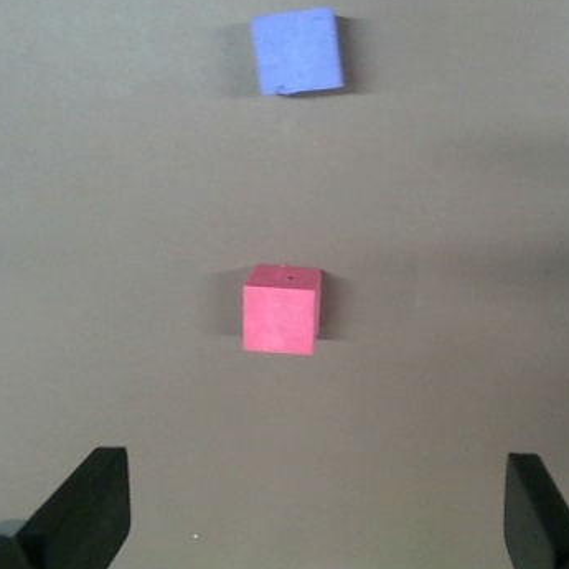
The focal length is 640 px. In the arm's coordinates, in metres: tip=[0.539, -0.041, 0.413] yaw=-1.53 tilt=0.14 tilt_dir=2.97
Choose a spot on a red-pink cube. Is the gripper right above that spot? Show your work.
Red-pink cube: at (281, 294)
Going straight down, the gripper lands at: (359, 212)
Offset right in the picture ~ -0.065 m
Offset up in the picture ~ -0.058 m
Picture right, in the arm's axes = (cos(yaw), sin(yaw)) = (cos(-1.53), sin(-1.53)) = (0.041, -0.999)
Picture up, in the arm's axes = (-sin(yaw), cos(yaw)) = (0.999, 0.041)
Move = offset right * picture right + offset up * picture up = -0.065 * (0.041, -0.999) + (-0.058) * (0.999, 0.041) = (-0.061, 0.063) m
Goal = tip + move = (0.539, -0.041) + (-0.061, 0.063) = (0.478, 0.022) m
Length of the move = sqrt((-0.061)**2 + 0.063**2) = 0.088 m
Lined up (within 0.02 m)? 0.088 >= 0.02, so no
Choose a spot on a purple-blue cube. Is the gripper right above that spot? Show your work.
Purple-blue cube: at (296, 43)
Going straight down, the gripper lands at: (359, 212)
Offset right in the picture ~ -0.043 m
Offset up in the picture ~ 0.141 m
Picture right, in the arm's axes = (cos(yaw), sin(yaw)) = (cos(-1.53), sin(-1.53)) = (0.041, -0.999)
Picture up, in the arm's axes = (-sin(yaw), cos(yaw)) = (0.999, 0.041)
Move = offset right * picture right + offset up * picture up = -0.043 * (0.041, -0.999) + 0.141 * (0.999, 0.041) = (0.139, 0.049) m
Goal = tip + move = (0.539, -0.041) + (0.139, 0.049) = (0.678, 0.008) m
Length of the move = sqrt(0.139**2 + 0.049**2) = 0.147 m
Lined up (within 0.02 m)? 0.147 >= 0.02, so no
